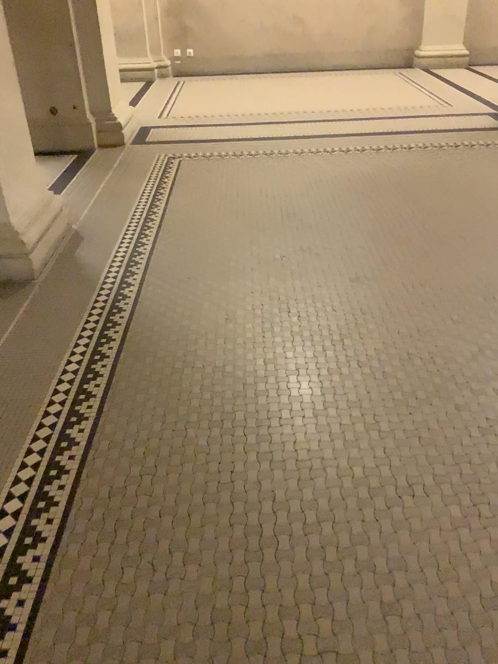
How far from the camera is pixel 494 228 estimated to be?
10.7ft

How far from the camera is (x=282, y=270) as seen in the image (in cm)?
291

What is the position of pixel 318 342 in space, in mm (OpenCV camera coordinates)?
(277, 44, 2350)

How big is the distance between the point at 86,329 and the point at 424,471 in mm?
1488

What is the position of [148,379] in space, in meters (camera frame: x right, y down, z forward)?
(-0.37, 0.17, 2.19)

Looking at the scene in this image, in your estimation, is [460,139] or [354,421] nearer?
[354,421]

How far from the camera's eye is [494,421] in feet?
6.24

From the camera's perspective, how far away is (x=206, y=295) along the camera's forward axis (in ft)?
8.93

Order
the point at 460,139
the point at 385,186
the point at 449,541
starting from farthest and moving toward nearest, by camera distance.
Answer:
the point at 460,139, the point at 385,186, the point at 449,541

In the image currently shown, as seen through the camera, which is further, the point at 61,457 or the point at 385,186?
the point at 385,186

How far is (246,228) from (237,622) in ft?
7.77

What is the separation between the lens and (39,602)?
1440 mm

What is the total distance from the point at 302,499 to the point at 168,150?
3884 mm

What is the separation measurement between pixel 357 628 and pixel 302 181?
3.22 m

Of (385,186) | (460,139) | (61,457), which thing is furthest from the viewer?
(460,139)

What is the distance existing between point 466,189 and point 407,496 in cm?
274

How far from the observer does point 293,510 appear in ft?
5.38

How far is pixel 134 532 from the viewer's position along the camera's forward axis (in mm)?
1597

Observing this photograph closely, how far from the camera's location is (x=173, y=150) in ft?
16.1

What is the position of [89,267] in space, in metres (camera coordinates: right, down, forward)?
(-0.82, -0.33, 3.02)

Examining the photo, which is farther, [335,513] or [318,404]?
[318,404]

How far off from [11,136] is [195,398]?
168 centimetres

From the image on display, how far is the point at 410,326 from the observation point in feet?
7.98
